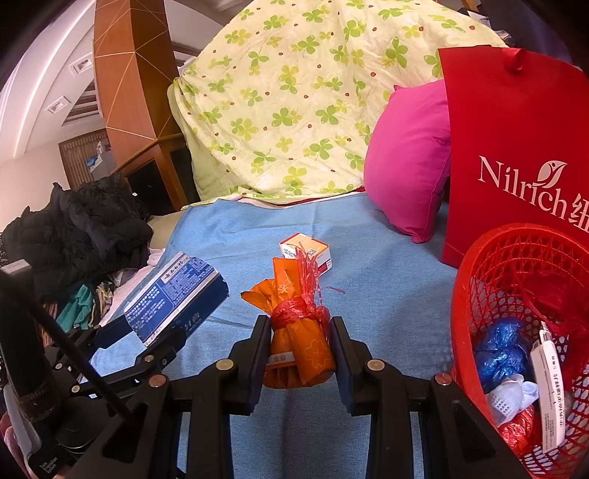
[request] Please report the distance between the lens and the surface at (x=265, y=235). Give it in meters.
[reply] 0.604 meters
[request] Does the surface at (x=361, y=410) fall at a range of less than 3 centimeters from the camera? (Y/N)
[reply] N
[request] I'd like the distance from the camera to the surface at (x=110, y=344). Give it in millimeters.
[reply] 140 millimeters
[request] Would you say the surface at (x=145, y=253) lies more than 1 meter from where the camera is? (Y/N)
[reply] N
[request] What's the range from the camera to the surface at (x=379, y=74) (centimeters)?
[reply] 57.0 centimeters
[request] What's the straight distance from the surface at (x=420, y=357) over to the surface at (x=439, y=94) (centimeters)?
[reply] 44.0 centimeters
